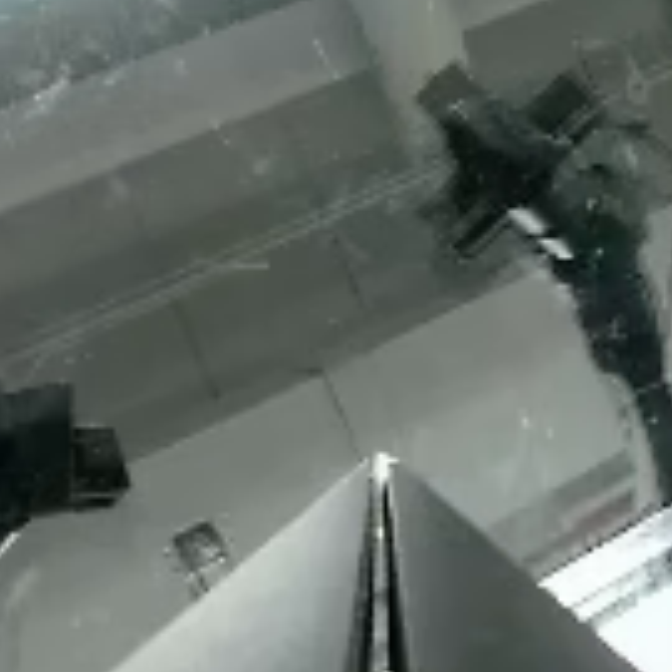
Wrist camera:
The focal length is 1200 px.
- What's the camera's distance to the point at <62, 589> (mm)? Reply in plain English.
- Around 341mm.
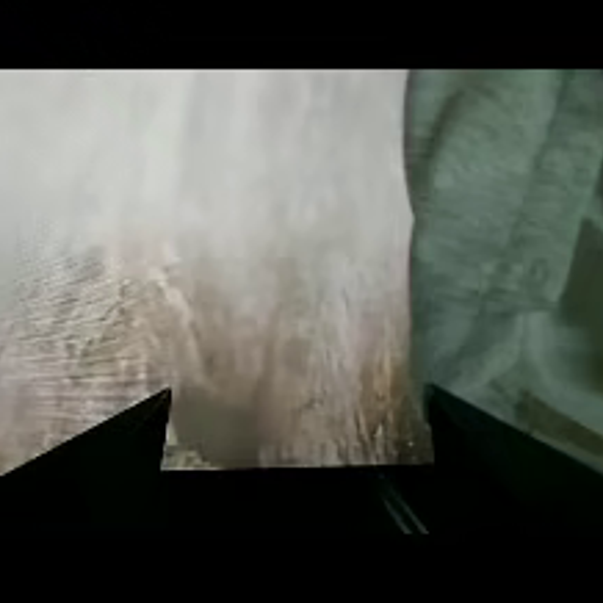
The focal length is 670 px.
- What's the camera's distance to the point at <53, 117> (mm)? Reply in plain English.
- Around 268mm.
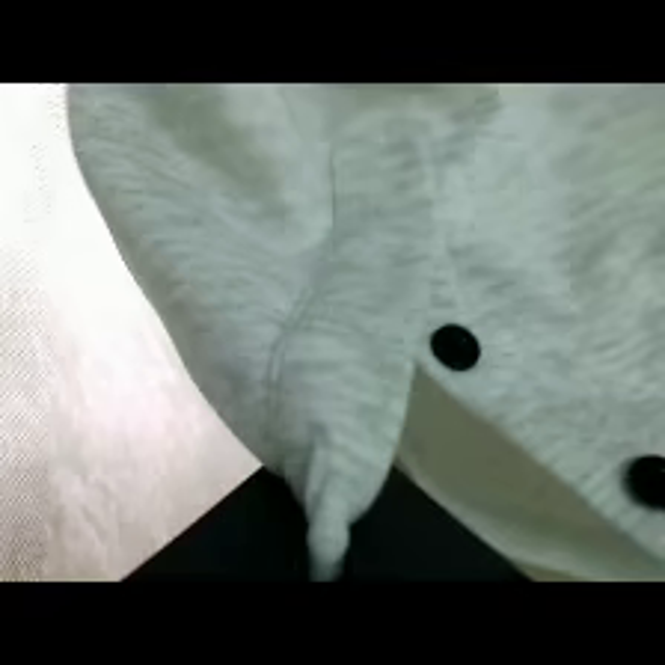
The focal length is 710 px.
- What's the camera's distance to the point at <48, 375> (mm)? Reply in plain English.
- Around 268mm.
